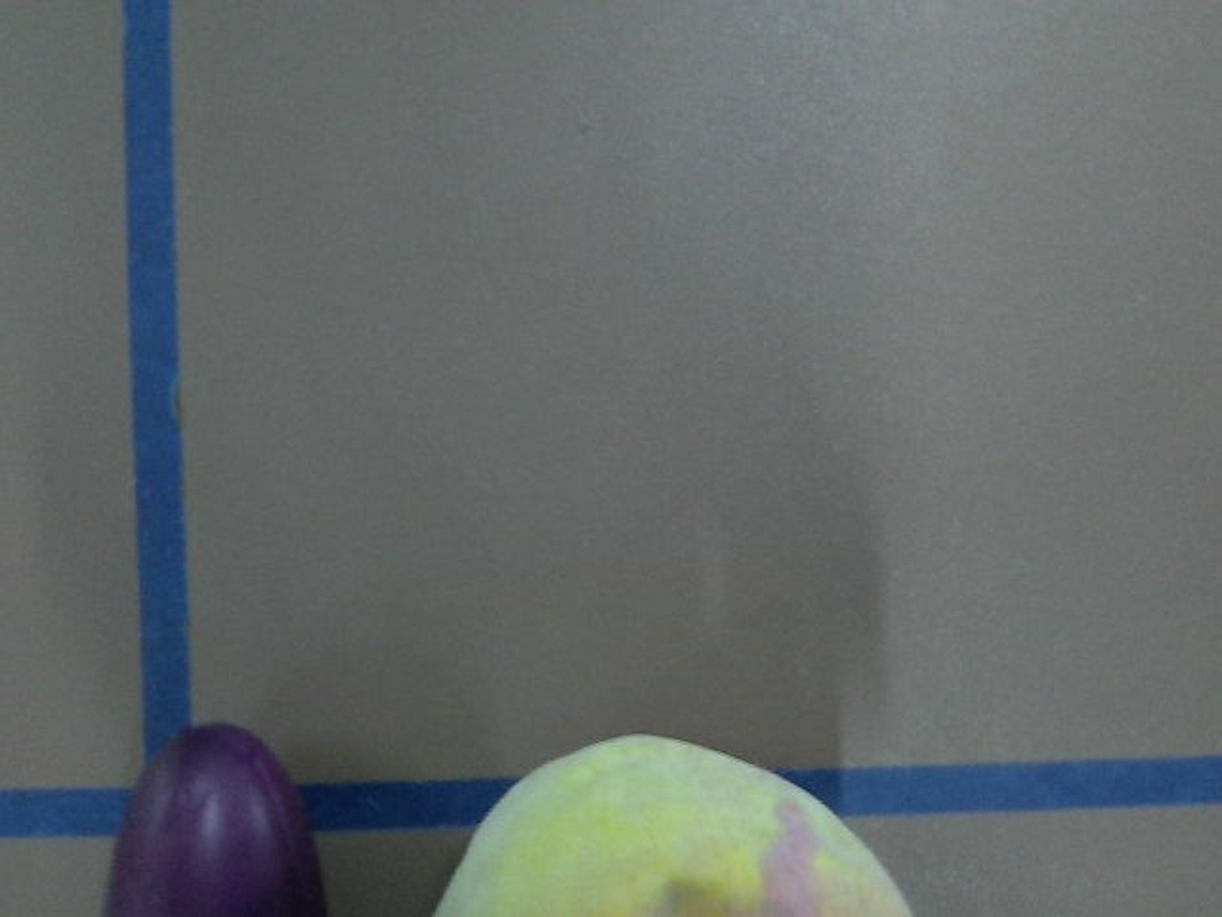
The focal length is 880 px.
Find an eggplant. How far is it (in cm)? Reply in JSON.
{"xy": [214, 841], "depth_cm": 15.4}
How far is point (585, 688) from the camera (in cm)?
18.2
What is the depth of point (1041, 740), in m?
0.181
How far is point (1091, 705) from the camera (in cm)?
18.2
